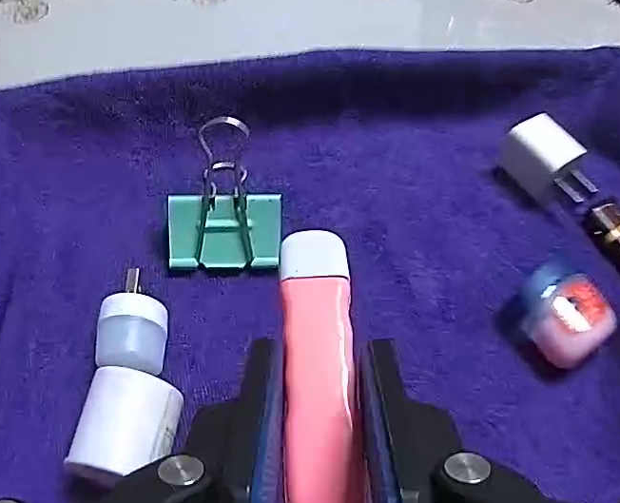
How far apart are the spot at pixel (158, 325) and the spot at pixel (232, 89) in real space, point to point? About 11.0 centimeters.
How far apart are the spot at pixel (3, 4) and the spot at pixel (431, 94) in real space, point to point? About 27.8 centimeters.
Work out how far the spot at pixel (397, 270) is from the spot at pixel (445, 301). About 2.2 centimeters.
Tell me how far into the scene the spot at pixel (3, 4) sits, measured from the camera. About 32.0 centimeters.
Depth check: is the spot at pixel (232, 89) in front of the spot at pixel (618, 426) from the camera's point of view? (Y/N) N.
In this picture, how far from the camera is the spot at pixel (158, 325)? About 18.0 centimeters.
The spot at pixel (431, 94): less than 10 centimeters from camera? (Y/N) N.
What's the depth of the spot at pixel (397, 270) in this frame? About 22.1 centimeters.
